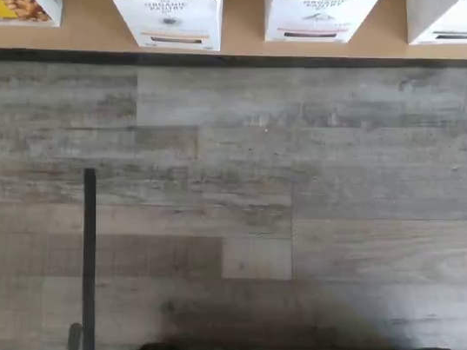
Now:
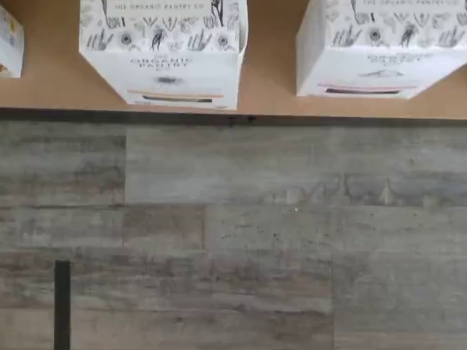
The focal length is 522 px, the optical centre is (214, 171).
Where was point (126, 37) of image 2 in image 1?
out of view
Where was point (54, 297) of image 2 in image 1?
[84, 195]
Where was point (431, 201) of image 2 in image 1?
[367, 124]
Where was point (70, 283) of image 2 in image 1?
[95, 185]
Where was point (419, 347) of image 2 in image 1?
[355, 230]
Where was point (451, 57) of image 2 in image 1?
[360, 3]
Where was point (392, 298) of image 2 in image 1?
[336, 195]
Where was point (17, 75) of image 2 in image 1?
[58, 25]
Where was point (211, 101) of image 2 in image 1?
[201, 42]
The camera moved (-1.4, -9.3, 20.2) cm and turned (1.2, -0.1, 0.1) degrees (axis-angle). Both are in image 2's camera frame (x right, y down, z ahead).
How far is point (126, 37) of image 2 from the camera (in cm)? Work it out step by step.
In image 1: out of view, so can't triangulate
Depth by eye ≈ 38.3 cm
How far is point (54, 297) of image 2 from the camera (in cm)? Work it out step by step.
In image 1: (84, 195)
Lens distortion: small
With the camera's turn undone = (84, 195) rotated by (-1.2, 0.1, -0.1) degrees = (85, 206)
Parallax in y = 206 − 297 = -91 px
Pixels from centre = 206 − 171 = 35 px
Depth = (focal length × move down − pixels from centre × move ahead) ÷ parallax = (522 × (-9.3) − 35 × 20.2) ÷ (-91) = (-4854.6 − 707) ÷ (-91) = -5561.6 ÷ (-91) = 61.1 cm
